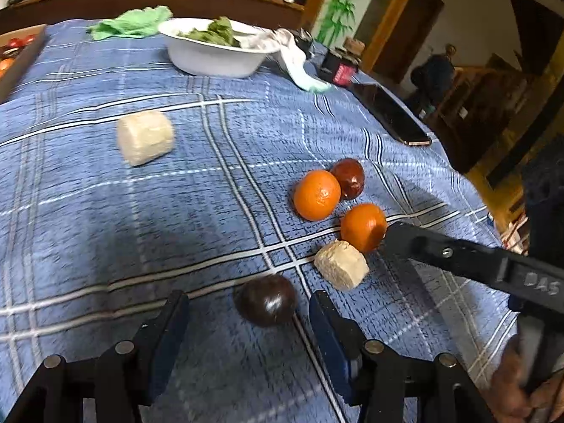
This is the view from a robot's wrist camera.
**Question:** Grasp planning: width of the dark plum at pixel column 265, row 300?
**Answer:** Close to 3.1 centimetres.

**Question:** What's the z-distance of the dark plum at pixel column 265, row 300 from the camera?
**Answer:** Depth: 12.0 centimetres.

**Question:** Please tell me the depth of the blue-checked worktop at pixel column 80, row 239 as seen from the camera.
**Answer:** Estimated at 12.8 centimetres.

